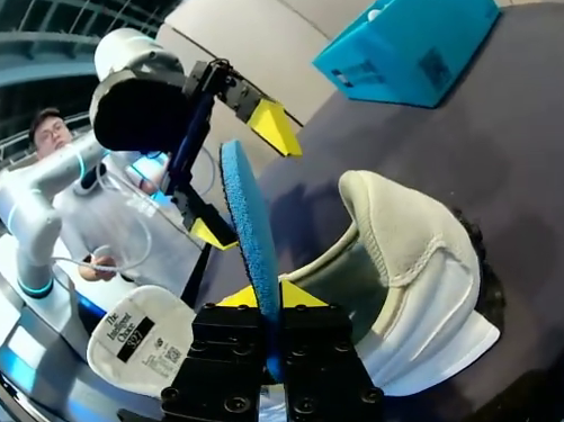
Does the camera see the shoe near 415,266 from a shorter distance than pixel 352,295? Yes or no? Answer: yes
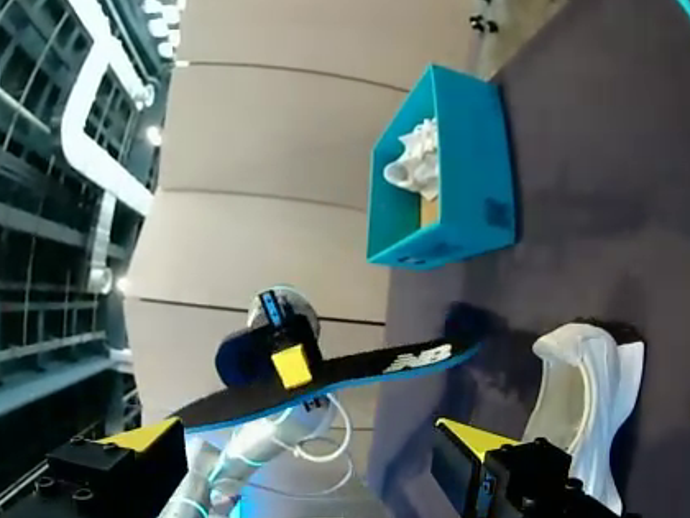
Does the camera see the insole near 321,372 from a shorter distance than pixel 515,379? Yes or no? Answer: yes
